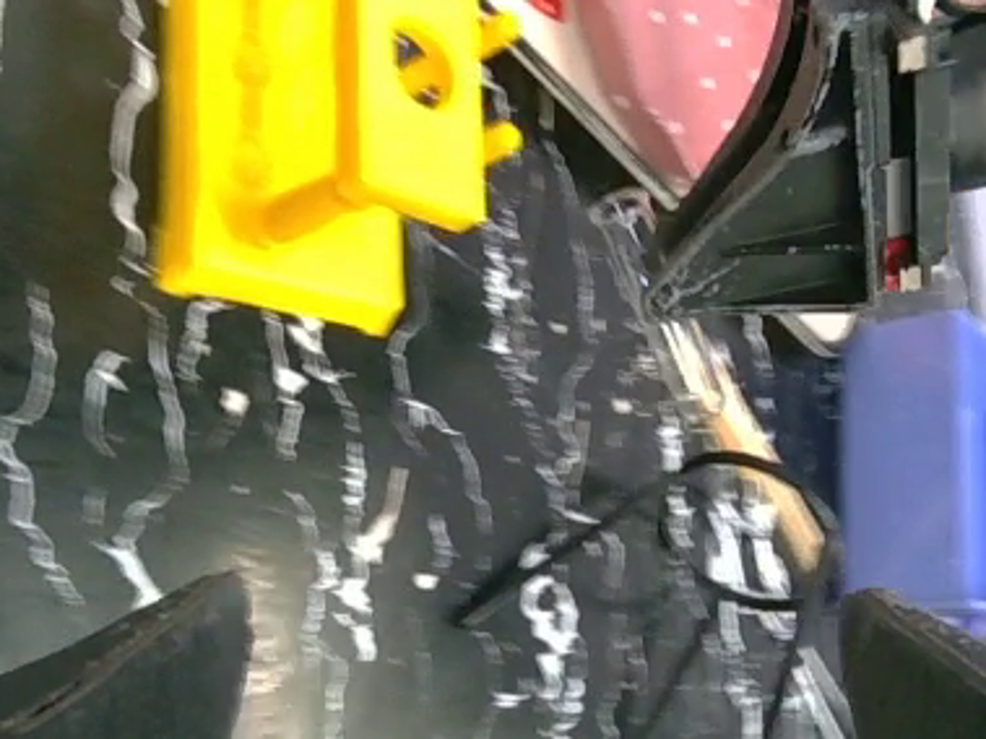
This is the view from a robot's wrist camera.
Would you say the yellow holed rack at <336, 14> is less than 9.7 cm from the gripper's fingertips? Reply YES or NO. NO
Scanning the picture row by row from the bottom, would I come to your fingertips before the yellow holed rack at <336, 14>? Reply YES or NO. YES
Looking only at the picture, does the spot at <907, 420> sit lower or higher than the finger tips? higher
